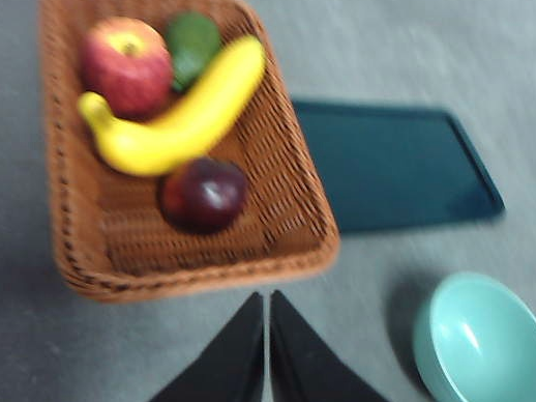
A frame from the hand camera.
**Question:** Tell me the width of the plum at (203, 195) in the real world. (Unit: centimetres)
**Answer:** 6.4 cm

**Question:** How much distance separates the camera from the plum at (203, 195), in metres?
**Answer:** 0.327 m

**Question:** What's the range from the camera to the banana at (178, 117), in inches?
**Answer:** 14.7 in

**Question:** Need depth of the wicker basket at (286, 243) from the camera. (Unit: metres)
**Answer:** 0.377 m

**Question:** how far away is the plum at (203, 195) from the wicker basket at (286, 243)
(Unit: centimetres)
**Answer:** 8.7 cm

